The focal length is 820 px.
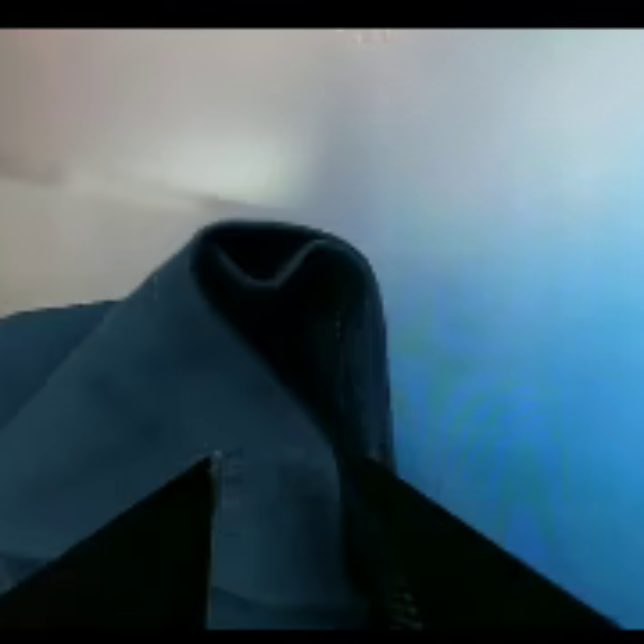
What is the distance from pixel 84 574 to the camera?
5.07 inches

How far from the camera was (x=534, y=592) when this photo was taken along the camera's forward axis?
0.427 ft

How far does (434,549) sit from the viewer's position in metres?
0.142

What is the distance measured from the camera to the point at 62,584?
12.6 centimetres

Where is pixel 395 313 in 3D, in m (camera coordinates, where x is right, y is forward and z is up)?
(0.017, 0.192, 0.002)

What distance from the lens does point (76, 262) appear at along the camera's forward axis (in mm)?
283

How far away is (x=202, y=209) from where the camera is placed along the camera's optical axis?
0.241 metres

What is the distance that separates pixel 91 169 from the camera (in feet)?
0.923

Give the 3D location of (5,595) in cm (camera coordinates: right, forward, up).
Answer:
(-4.9, 12.3, -4.2)

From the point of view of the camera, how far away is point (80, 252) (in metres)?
0.283

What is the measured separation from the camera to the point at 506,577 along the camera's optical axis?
13.4cm
